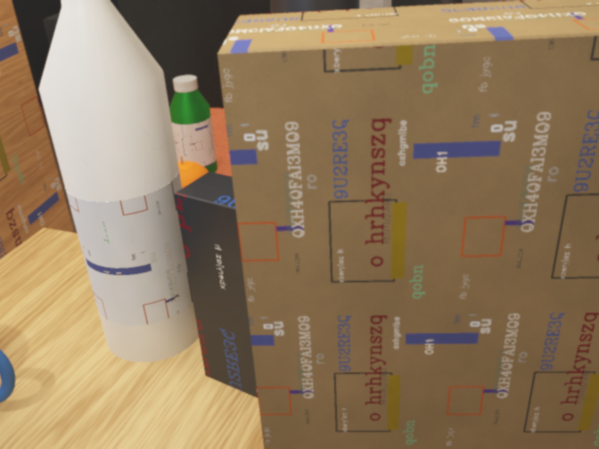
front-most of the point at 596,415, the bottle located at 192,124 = the point at 596,415
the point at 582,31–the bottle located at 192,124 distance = 65.2 cm
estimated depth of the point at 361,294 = 25.1 cm
